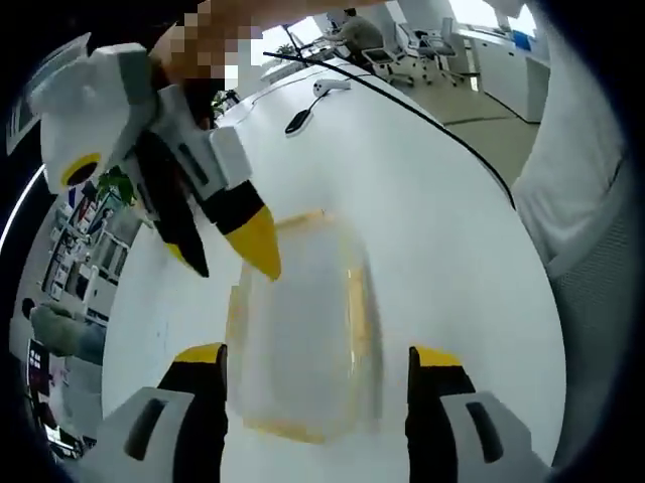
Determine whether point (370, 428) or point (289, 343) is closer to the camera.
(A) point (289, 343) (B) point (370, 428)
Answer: (B)
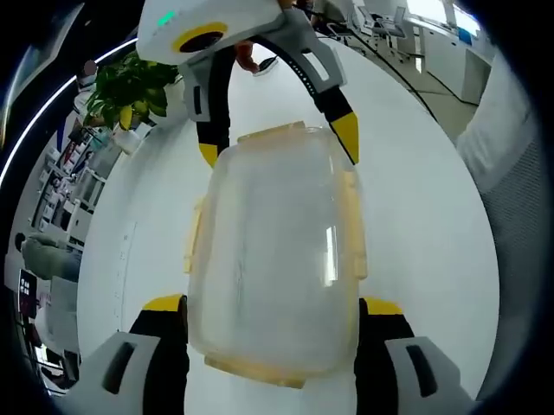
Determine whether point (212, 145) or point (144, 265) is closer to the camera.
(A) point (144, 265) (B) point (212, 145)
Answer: (B)
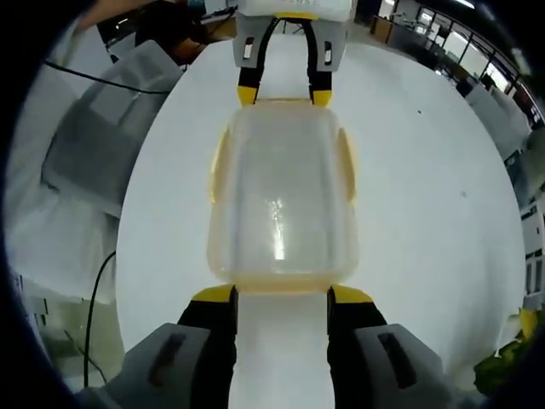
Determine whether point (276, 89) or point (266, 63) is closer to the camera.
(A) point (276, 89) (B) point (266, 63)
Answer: (A)
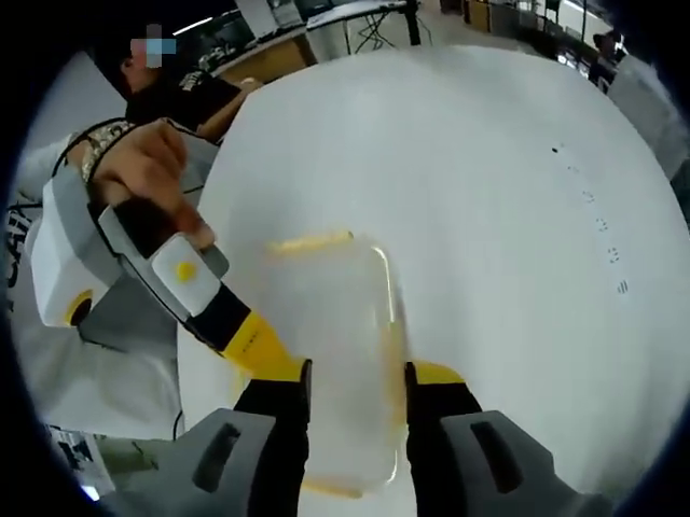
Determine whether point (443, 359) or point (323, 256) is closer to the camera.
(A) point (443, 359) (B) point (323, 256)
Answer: (A)
